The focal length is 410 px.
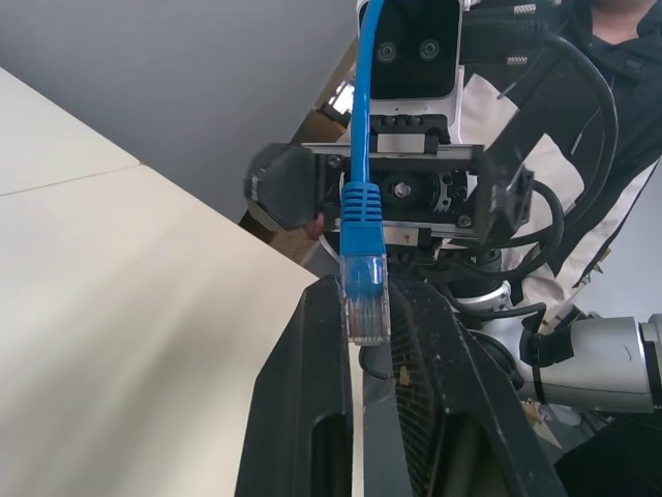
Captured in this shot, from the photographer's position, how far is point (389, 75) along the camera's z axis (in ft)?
0.54

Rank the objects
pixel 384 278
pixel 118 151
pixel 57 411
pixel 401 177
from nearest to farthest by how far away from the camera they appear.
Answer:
pixel 384 278 < pixel 401 177 < pixel 57 411 < pixel 118 151

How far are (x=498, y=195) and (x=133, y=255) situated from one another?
384mm

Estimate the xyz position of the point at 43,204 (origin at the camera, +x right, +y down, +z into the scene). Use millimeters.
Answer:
(-280, -45, 393)

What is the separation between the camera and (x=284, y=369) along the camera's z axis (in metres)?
0.07

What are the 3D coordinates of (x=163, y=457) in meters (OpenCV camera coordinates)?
(-0.109, 0.135, 0.264)

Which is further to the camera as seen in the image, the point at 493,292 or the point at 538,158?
the point at 538,158

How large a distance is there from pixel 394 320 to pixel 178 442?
0.828 ft

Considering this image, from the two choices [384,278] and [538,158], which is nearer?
[384,278]

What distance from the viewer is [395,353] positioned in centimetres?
8.3

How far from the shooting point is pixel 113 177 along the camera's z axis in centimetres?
52.1

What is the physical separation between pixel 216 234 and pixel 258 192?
1.512 feet

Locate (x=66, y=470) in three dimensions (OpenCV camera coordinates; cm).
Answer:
(-14.8, 12.4, 22.5)

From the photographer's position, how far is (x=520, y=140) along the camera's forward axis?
2.422 feet

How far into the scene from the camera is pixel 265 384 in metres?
0.07

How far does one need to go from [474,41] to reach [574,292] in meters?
0.86

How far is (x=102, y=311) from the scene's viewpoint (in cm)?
33.4

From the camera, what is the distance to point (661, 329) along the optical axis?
0.27 m

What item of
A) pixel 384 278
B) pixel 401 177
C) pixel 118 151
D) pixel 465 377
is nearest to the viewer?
pixel 465 377

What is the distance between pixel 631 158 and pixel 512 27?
2.494ft

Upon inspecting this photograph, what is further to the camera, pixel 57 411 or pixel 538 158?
pixel 538 158

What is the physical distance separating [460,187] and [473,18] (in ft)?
0.21

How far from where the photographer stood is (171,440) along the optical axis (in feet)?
0.91
